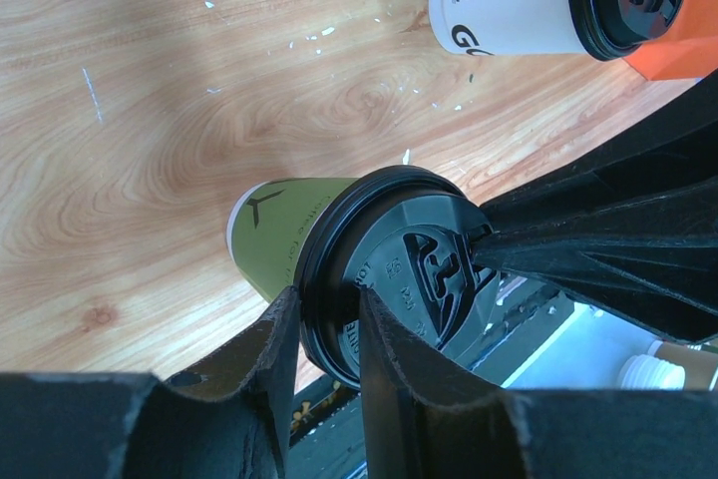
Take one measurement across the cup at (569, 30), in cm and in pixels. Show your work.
Physical size ≈ 13.0 cm
Endpoints: (433, 30), (666, 30)
Apparent size = 666 − 433 = 233 px
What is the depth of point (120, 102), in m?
0.196
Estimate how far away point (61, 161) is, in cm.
18.8
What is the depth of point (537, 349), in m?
0.479
